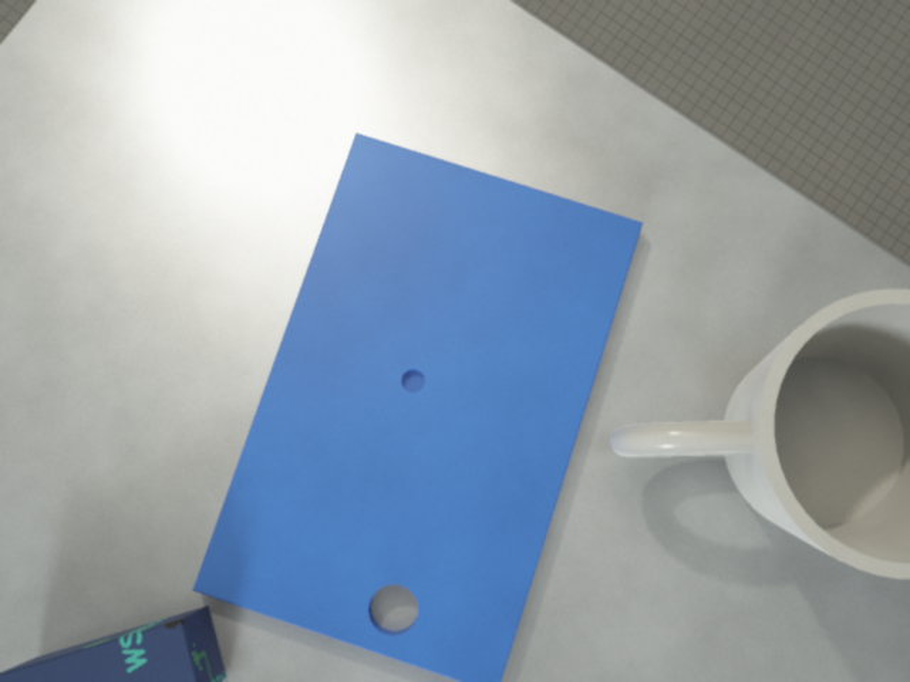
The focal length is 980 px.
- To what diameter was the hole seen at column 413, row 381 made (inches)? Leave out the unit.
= 0.3
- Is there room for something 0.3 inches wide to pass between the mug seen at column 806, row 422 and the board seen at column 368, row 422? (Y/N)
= Y
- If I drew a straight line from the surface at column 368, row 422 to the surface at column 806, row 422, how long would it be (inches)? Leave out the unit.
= 6.3
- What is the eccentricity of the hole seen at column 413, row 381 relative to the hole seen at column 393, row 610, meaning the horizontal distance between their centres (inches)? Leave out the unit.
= 3.2
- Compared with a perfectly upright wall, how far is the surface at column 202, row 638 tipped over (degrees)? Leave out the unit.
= 0
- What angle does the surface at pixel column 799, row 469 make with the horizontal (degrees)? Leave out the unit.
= 0
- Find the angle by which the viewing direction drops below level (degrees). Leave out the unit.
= 82
